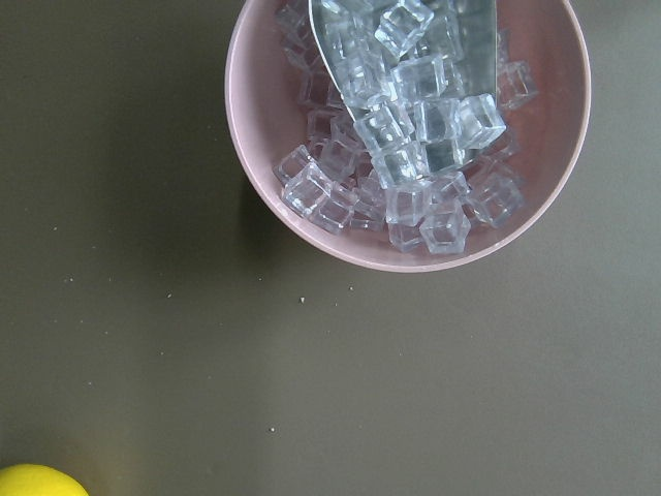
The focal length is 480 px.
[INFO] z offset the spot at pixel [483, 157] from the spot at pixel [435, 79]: 5.0 centimetres
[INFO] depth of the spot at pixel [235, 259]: 36.0 centimetres
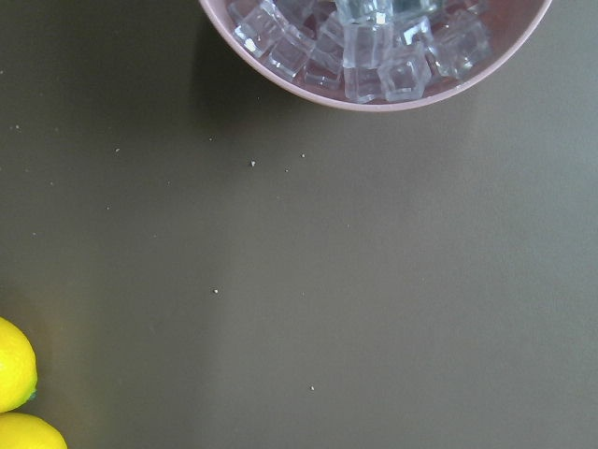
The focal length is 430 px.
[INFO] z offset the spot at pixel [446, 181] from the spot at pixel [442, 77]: 7.9 centimetres
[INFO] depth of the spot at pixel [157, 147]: 31.9 centimetres
